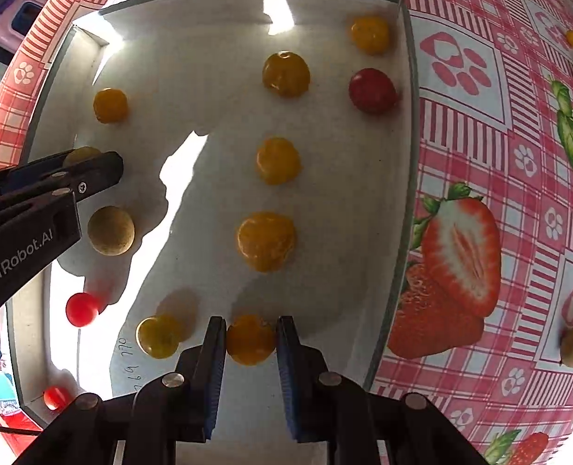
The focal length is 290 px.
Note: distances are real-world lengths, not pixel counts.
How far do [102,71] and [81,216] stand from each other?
0.345 feet

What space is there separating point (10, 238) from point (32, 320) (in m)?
0.150

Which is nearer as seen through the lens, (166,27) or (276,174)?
(276,174)

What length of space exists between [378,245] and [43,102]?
212mm

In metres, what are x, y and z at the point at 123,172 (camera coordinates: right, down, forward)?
(-0.088, -0.035, 0.136)

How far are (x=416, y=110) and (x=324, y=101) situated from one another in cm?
4.8

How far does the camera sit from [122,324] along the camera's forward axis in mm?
135

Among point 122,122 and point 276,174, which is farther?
point 122,122

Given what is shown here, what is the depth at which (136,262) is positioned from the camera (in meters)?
0.135

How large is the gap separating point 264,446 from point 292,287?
0.303 ft

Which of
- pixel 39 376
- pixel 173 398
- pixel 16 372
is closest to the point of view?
pixel 173 398

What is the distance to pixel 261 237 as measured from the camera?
0.358 ft

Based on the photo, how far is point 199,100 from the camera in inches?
5.33

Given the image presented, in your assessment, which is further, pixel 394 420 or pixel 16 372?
pixel 16 372

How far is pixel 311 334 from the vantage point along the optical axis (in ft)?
0.408

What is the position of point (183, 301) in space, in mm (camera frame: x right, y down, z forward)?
(-50, 34, 131)

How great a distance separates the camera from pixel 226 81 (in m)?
0.134

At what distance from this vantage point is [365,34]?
118 mm

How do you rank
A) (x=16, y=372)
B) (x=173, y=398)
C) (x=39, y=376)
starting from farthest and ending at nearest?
(x=39, y=376)
(x=16, y=372)
(x=173, y=398)

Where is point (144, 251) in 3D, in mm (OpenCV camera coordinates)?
(-73, 9, 134)

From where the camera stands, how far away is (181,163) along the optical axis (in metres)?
0.135

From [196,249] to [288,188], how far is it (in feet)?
0.170

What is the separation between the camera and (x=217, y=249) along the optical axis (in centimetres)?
13.0
